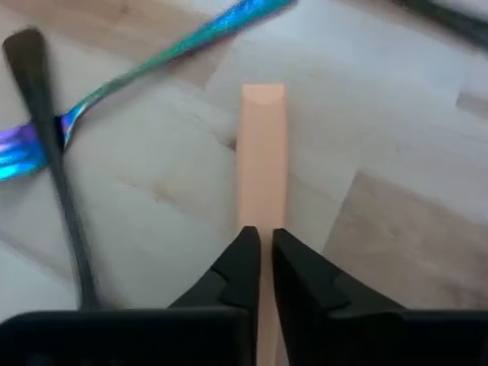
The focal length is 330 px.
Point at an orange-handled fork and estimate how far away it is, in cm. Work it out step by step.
Position in the image: (262, 143)
Opposite edges: (238, 224), (286, 224)
Size in pixels = 286 - 238 = 48 px
Real size ≈ 1.7 cm
Depth = focal length * real size / size in pixels = 330 * 1.7 / 48 = 11.7 cm
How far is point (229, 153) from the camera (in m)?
0.13
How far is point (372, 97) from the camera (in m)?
0.13
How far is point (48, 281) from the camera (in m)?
0.12
